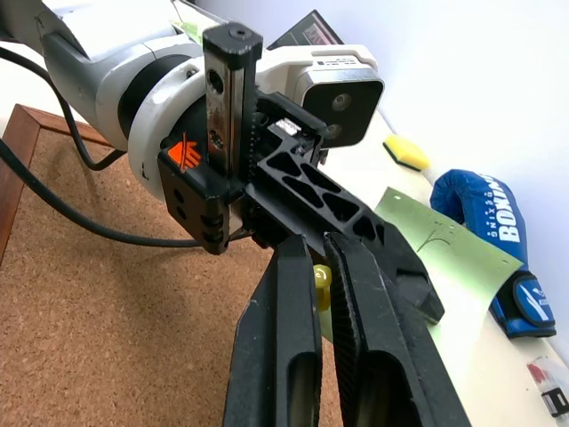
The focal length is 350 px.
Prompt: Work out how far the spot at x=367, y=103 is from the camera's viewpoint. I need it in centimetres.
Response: 16.1 cm

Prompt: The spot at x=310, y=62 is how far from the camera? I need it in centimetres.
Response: 14.4 cm

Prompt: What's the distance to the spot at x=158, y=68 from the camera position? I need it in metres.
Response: 0.135 m

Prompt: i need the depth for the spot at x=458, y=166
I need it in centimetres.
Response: 71.1 cm

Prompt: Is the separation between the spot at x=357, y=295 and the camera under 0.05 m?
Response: no

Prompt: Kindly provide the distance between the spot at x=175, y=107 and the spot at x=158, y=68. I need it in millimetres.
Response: 26 mm

